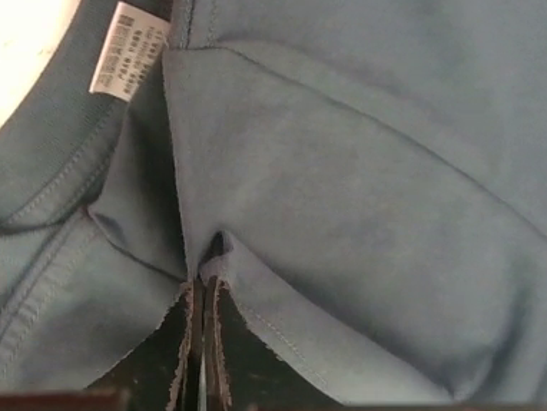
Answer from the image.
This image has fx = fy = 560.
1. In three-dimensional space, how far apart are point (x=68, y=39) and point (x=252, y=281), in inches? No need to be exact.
roughly 4 inches
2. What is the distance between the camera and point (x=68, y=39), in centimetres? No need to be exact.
roughly 16 centimetres
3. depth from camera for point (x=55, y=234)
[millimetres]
roughly 174 millimetres
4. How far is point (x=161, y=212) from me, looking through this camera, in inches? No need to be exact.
roughly 7 inches
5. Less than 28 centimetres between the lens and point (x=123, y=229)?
yes
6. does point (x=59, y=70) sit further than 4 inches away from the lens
yes
